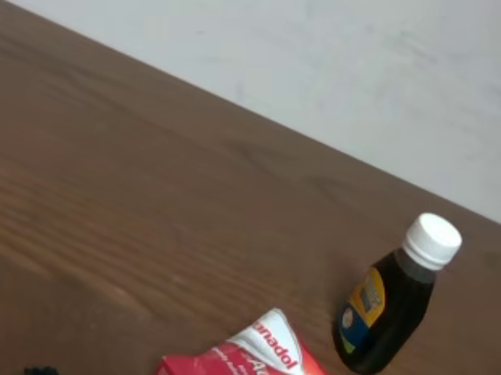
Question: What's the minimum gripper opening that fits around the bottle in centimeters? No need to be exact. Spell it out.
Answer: four centimetres

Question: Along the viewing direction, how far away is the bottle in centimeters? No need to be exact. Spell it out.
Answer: thirty-two centimetres

